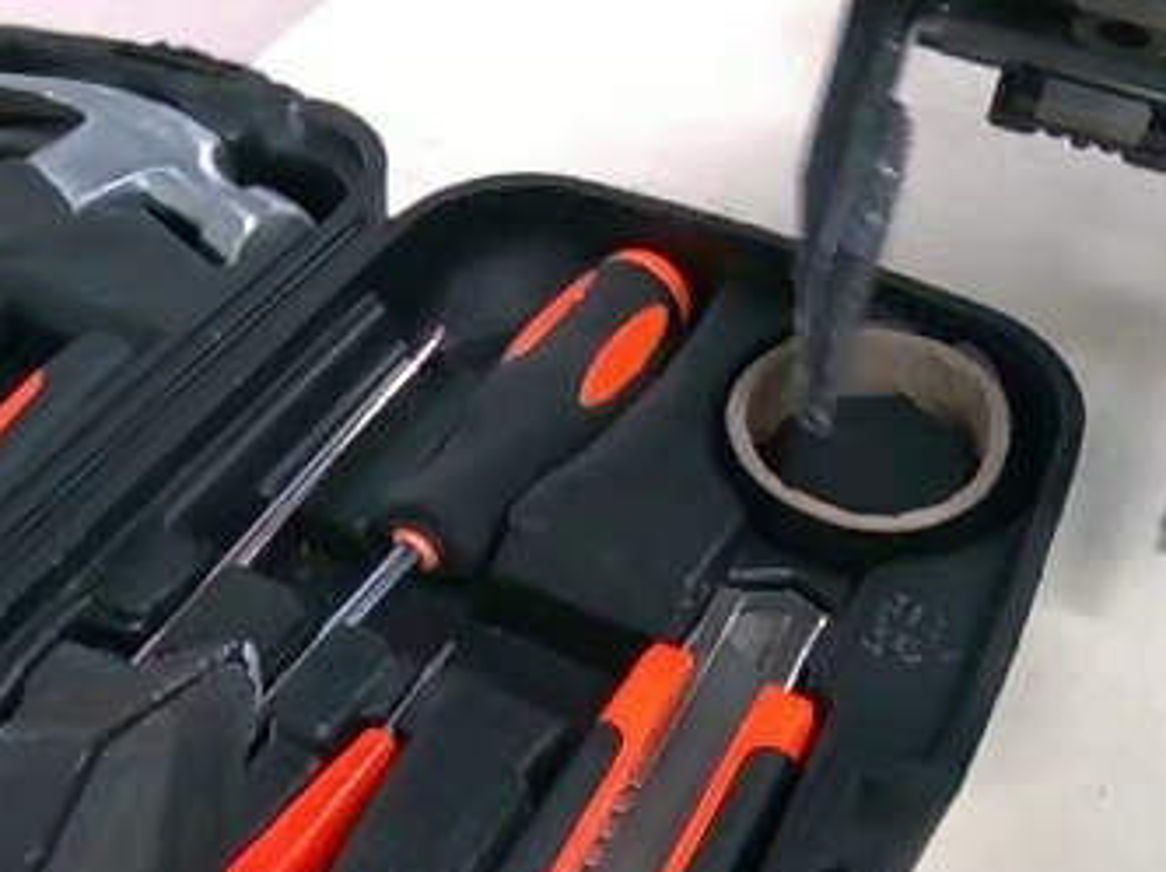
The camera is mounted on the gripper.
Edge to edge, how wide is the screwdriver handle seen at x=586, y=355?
Close to 2.1 cm.
